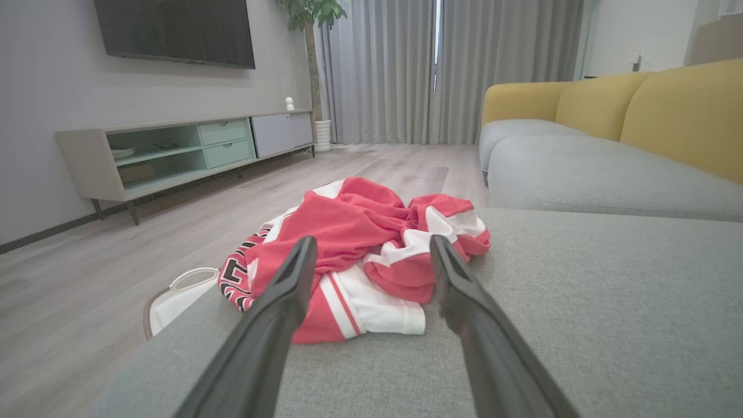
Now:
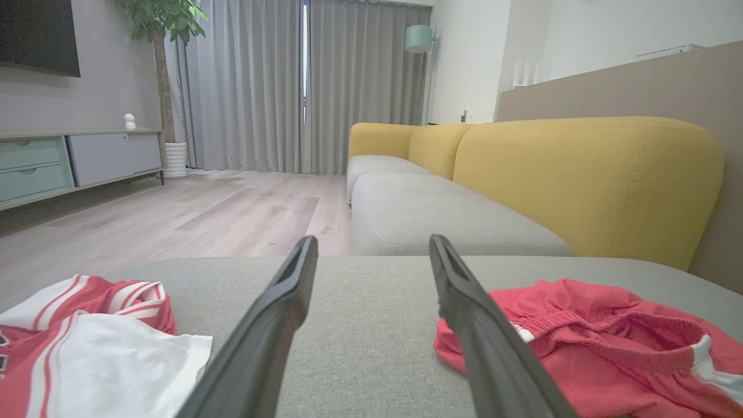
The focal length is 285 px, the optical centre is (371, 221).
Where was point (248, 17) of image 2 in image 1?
out of view
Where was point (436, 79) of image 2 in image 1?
[597, 23]
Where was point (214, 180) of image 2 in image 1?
[352, 153]
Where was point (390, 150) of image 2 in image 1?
[533, 113]
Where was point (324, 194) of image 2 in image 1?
[454, 163]
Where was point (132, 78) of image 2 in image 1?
[289, 66]
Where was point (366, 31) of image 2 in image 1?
out of view
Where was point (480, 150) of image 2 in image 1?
[665, 103]
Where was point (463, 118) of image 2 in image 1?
[636, 66]
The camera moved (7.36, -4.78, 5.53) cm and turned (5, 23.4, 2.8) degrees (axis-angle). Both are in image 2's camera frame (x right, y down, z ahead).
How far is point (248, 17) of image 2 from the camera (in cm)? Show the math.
Same point in image 1: out of view, so can't triangulate
Depth ≈ 317.6 cm
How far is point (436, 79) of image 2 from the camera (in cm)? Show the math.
Same point in image 1: (597, 23)
Lens distortion: too large to triangulate
Depth ≈ 314.0 cm
